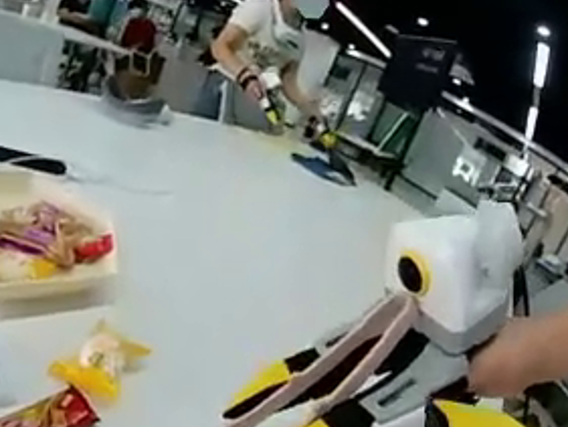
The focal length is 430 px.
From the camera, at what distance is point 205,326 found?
0.54 m

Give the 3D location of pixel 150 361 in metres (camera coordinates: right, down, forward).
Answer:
(-0.132, 0.153, 0.407)

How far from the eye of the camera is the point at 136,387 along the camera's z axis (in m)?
0.36

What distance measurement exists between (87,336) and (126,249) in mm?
242

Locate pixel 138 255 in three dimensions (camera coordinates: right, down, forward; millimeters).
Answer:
(-217, 64, 614)

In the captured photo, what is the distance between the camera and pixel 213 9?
5.68 m

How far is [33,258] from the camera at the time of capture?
388 millimetres

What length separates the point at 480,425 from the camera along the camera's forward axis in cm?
9.5

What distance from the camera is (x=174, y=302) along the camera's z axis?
549 millimetres

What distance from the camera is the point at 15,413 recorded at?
0.749 feet

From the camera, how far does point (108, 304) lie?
1.491 ft

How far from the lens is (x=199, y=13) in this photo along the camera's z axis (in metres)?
5.67

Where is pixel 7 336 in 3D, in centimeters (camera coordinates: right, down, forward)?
(-23.7, 11.2, 30.8)

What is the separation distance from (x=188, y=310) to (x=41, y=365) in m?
0.26
